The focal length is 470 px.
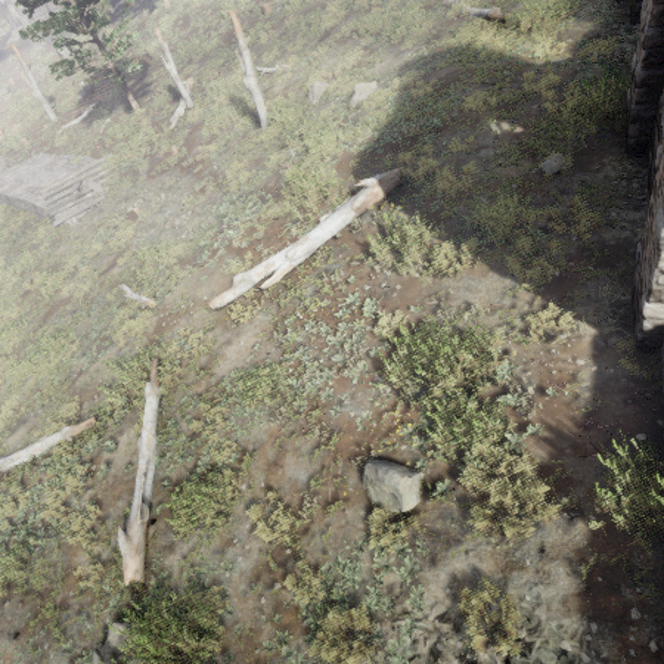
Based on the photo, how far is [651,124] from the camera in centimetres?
972

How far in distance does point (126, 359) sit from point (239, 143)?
415 inches

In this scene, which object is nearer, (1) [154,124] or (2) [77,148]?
(1) [154,124]

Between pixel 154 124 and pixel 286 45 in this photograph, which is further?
pixel 154 124

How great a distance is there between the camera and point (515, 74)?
1298cm

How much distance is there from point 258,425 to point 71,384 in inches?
251

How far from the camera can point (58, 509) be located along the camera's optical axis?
946 centimetres

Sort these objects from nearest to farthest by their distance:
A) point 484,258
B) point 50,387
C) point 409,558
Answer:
point 409,558
point 484,258
point 50,387

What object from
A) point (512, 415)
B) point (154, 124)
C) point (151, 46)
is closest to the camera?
point (512, 415)

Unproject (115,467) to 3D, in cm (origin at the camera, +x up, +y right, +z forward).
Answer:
(-297, -477, 988)

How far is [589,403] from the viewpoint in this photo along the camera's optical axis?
7.58 meters

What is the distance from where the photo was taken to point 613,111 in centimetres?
1119

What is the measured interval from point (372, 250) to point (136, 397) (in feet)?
21.7

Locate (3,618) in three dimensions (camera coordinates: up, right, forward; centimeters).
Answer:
(-560, -640, 847)

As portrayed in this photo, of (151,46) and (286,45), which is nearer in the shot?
(286,45)

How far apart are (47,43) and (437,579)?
57135 mm

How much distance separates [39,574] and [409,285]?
31.1ft

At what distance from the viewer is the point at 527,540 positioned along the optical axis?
6465mm

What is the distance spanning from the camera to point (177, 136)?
827 inches

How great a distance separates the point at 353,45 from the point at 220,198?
865cm

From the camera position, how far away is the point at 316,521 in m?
7.89

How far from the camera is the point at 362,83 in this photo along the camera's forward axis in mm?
15112

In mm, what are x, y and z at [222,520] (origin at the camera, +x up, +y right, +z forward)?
(-3358, -1978, 8172)
